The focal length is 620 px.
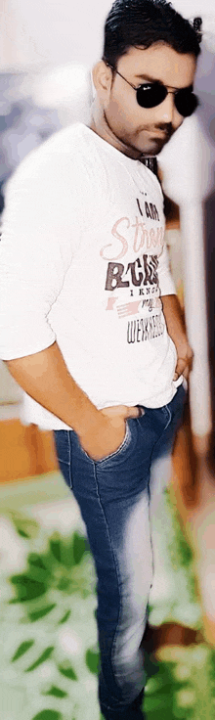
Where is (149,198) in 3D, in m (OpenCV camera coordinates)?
(0.08, -0.30, 1.14)

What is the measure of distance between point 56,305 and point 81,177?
0.21 meters

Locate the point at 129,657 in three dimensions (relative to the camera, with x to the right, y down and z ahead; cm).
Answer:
(4, 60, 125)

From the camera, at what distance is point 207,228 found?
123cm

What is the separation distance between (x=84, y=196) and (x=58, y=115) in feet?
0.60

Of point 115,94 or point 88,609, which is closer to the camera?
point 115,94

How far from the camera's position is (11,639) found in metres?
1.24

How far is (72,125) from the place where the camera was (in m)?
1.06

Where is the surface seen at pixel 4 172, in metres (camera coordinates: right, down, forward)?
(-0.17, -0.31, 1.04)

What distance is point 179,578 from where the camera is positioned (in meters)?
1.31

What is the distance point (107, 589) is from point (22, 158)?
81 centimetres

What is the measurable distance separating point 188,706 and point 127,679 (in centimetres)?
17

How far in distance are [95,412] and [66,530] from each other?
11.4 inches

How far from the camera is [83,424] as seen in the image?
1.04 m

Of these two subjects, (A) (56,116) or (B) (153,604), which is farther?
(B) (153,604)

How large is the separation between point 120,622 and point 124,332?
571 millimetres

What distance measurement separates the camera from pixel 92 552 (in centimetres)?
119

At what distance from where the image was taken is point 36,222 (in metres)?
0.95

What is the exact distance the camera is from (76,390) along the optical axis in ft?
3.42

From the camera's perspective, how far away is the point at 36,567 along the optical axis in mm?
1229

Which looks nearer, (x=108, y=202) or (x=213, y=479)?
(x=108, y=202)
